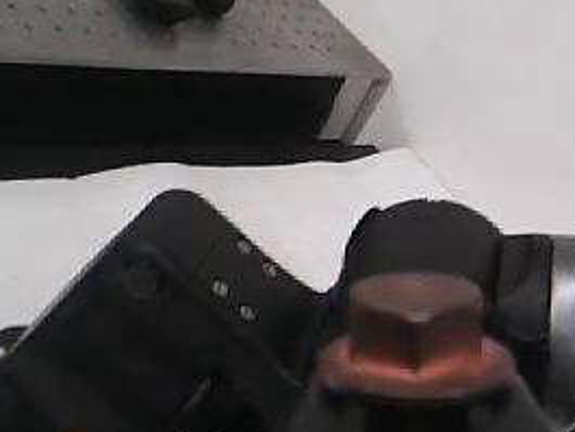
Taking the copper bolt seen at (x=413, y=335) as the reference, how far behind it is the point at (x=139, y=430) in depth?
about 8.8 in
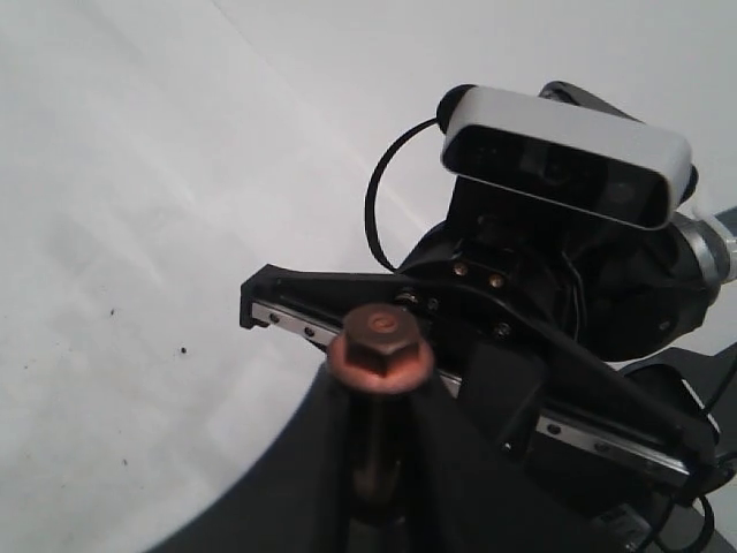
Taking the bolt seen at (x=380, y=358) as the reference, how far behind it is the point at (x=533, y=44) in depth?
about 21.7 in
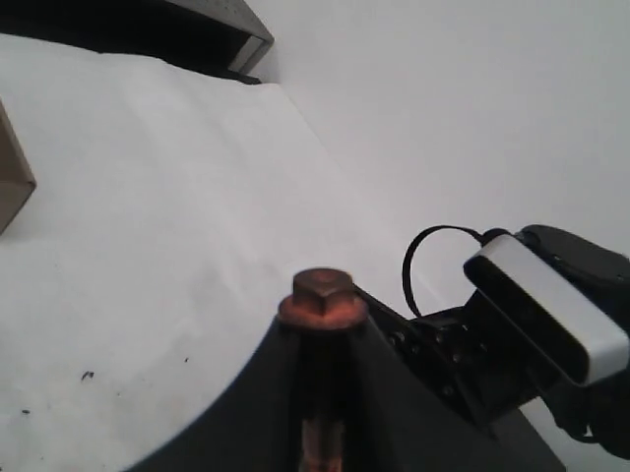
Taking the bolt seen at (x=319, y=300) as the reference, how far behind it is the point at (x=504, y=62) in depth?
about 22.4 in
